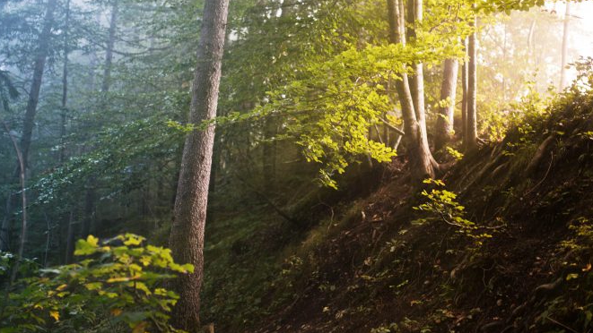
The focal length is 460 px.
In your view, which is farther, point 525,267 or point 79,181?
point 79,181

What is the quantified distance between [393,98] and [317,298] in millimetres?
5029

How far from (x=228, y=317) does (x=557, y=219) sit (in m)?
6.85

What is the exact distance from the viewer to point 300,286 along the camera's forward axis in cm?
912

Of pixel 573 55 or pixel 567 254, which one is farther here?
pixel 573 55

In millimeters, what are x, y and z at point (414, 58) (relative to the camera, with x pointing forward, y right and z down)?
(6717, 1738, -1586)

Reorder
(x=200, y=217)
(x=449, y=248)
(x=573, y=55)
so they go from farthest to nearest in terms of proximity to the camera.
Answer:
1. (x=573, y=55)
2. (x=200, y=217)
3. (x=449, y=248)

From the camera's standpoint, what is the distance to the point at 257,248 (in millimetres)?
11801

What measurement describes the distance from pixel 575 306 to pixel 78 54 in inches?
2024

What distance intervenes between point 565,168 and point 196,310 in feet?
20.2

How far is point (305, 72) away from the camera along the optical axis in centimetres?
811

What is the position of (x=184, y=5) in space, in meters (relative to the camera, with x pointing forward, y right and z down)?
(13.08, -3.15, -4.54)

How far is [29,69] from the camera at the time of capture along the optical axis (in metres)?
22.2

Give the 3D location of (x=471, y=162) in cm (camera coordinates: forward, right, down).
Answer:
(833, 318, -7)

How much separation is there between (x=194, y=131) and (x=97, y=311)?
6300 millimetres

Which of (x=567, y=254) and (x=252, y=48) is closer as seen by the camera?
(x=567, y=254)

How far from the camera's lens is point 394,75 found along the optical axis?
7034 millimetres

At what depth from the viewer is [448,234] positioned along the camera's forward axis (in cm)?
665

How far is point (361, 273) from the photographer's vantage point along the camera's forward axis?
7899 mm

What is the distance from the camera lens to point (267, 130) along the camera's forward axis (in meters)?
12.1

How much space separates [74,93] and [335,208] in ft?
72.7

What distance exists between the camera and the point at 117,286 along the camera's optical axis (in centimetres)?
304

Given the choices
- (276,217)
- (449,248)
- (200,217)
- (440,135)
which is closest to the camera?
(449,248)
